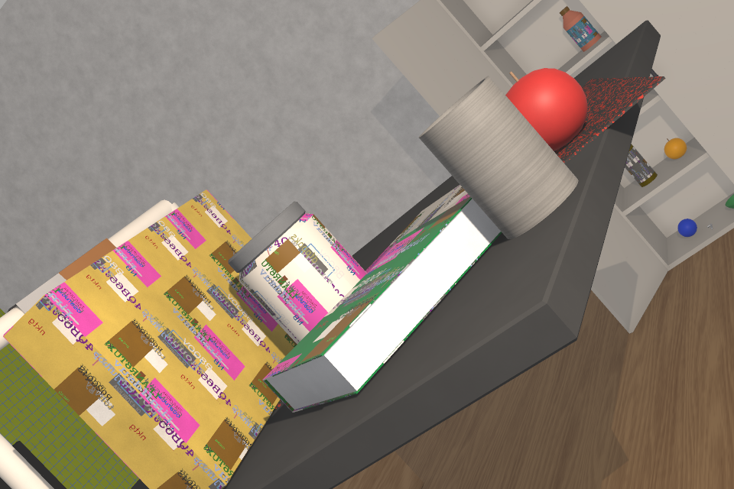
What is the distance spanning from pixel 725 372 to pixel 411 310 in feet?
5.177

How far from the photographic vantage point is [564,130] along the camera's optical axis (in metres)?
0.753

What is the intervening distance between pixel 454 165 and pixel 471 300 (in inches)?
4.07

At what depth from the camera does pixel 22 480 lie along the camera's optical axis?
0.807 metres

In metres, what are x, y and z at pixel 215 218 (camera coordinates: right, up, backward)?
(-0.152, 0.026, -0.906)

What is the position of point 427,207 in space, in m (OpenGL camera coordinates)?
(0.077, 0.047, -1.153)

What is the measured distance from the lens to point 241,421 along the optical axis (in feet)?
2.365

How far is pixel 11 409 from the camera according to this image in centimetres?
459.6

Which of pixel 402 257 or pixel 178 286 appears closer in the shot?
pixel 402 257

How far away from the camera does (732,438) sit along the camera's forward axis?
1.763m

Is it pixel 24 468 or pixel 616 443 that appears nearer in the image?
pixel 24 468

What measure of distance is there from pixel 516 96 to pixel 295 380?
30.4cm

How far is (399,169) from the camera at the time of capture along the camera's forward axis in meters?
3.984

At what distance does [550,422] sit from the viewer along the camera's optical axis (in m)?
2.457

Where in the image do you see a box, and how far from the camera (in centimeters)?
(163, 349), 70.2 centimeters

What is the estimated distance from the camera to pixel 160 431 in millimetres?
653

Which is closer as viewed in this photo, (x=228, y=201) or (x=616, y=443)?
(x=616, y=443)

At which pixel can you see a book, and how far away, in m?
[382,309], 0.617 m

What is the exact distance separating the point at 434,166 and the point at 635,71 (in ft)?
9.979
